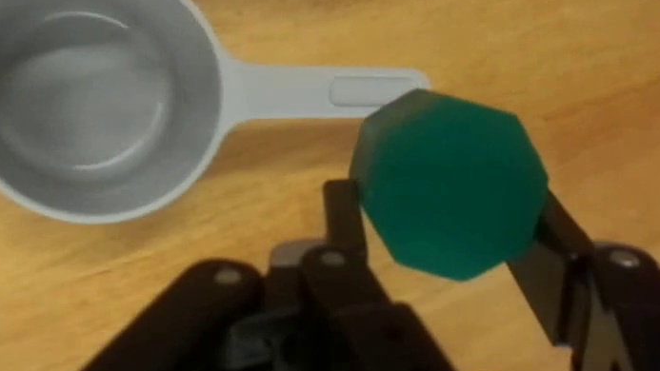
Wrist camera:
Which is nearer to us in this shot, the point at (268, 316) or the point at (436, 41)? The point at (268, 316)
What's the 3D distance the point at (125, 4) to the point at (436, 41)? 0.15 meters
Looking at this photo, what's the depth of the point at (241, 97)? 0.24 meters
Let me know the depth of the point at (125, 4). 0.26 meters
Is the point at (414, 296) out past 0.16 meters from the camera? Yep
